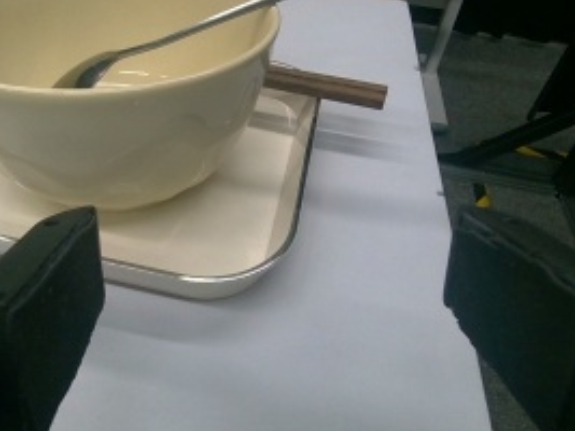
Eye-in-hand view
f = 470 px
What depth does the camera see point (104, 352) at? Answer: 137 mm
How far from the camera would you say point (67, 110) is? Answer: 123 mm
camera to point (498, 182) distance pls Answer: 1358 mm
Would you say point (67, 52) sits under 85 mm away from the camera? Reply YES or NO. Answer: NO
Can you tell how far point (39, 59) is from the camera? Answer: 201 mm
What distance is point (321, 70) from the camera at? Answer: 289 mm
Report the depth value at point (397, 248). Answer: 188 mm
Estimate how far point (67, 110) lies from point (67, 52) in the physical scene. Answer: 105 mm
